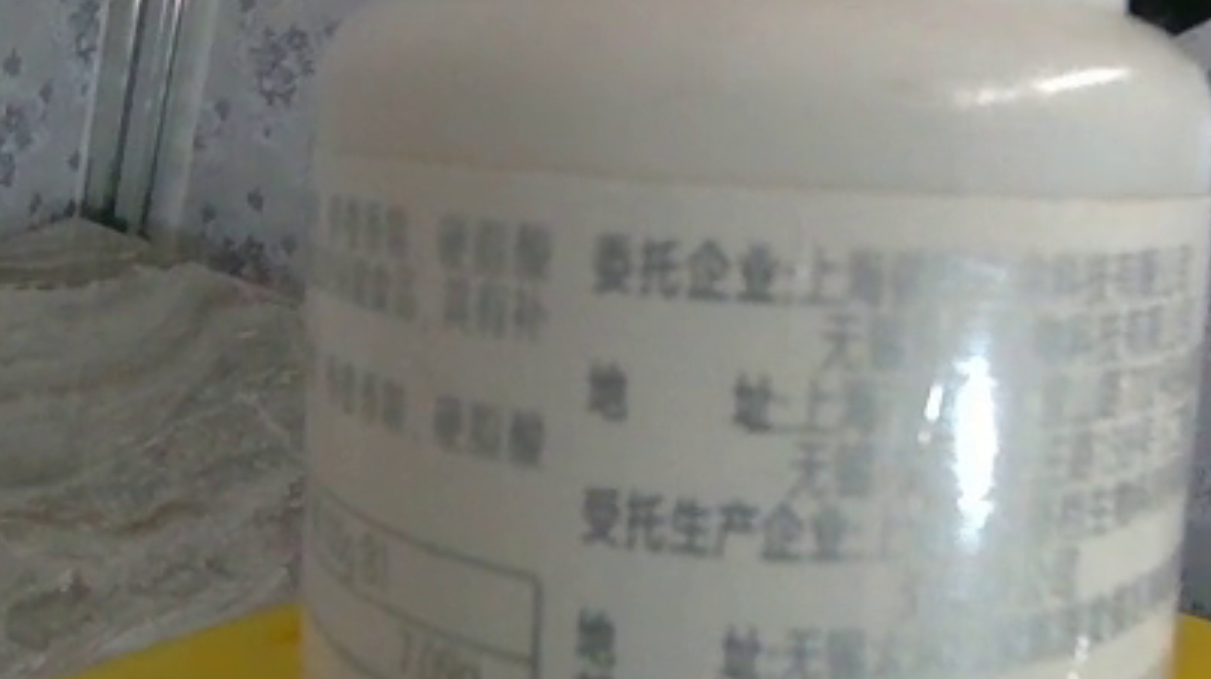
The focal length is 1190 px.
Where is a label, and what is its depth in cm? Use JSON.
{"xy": [741, 577], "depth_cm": 5.2}
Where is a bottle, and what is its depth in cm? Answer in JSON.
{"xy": [768, 164], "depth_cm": 5.1}
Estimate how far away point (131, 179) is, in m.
0.682
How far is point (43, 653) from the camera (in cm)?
35.7
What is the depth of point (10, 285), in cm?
54.7
